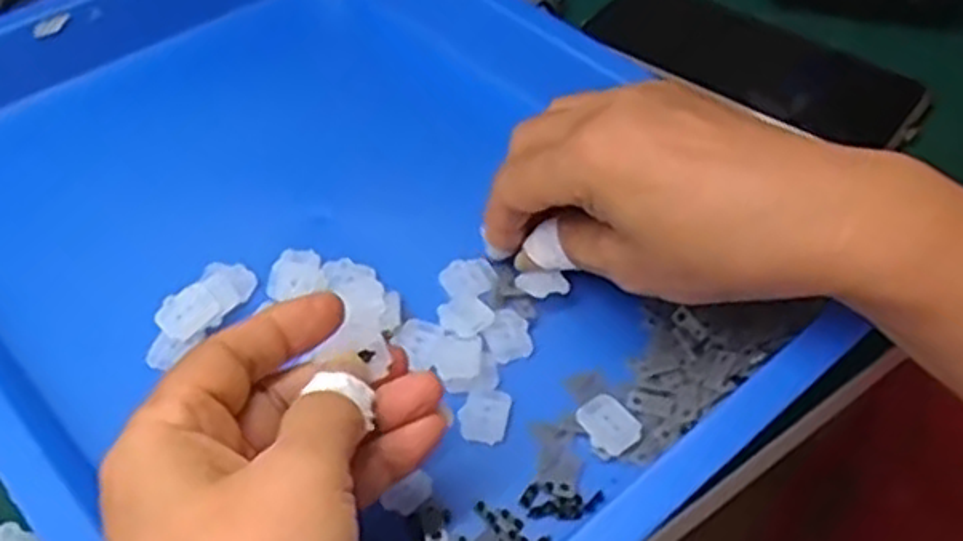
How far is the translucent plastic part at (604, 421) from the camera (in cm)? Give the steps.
Opposite edges: (585, 402), (630, 447)
True span ≈ 2.2 cm
Span in the image = √((630 − 585)² + (447 − 402)²) = 64 px
Focal length ≈ 960 px
Distance = focal length × true span ÷ span in the image = 960 × 2.2 ÷ 64 = 33.0 cm
